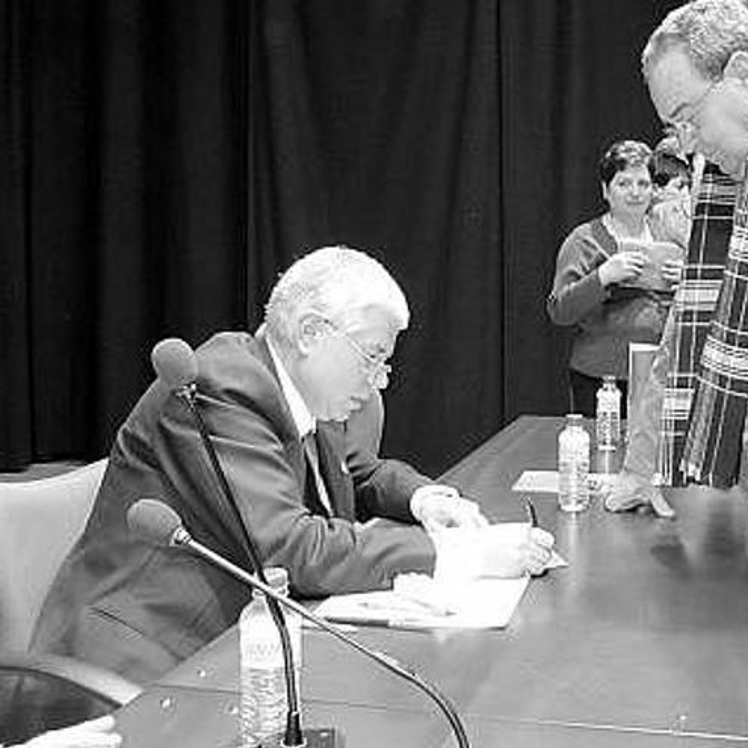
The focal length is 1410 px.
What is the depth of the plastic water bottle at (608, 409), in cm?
316.4
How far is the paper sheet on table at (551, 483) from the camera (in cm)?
275.2
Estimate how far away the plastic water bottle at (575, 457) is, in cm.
250.4
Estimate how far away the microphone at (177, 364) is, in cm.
134.4
